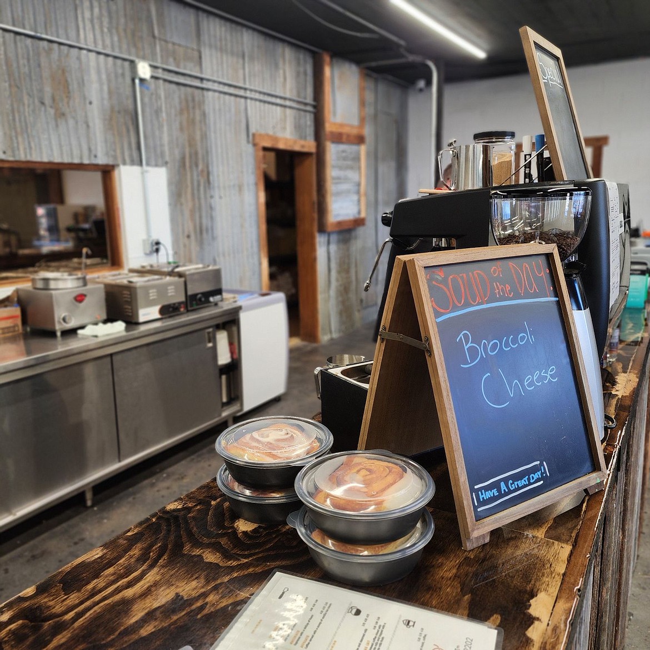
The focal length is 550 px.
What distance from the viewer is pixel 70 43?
3361 mm

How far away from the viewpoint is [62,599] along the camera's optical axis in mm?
833

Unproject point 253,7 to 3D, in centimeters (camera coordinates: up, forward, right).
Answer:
(251, 438, -57)

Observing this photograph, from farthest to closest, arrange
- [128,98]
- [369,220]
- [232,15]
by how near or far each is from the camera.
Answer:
[369,220]
[232,15]
[128,98]

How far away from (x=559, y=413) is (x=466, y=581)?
0.38 meters

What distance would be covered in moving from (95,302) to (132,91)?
166 cm

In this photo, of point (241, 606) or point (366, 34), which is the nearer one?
point (241, 606)

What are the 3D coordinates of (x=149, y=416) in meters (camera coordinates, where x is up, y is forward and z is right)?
(-0.53, 3.20, -1.01)

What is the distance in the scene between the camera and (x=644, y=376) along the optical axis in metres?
1.99

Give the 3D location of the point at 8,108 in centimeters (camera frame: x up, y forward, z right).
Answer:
(121, 309, -177)

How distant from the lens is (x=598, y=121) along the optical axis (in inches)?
270

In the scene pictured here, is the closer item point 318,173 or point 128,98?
point 128,98

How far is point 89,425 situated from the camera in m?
2.85

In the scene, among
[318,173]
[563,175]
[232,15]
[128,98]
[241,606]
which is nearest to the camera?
[241,606]

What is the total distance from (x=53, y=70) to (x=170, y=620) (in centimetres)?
348

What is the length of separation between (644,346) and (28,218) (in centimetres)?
826

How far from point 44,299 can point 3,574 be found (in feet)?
4.30

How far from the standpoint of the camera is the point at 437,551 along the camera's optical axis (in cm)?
91

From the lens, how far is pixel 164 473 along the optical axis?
334cm

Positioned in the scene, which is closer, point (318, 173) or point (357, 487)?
point (357, 487)

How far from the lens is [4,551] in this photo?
102 inches

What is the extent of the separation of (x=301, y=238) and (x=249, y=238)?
1.20m

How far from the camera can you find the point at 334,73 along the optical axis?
5.95m
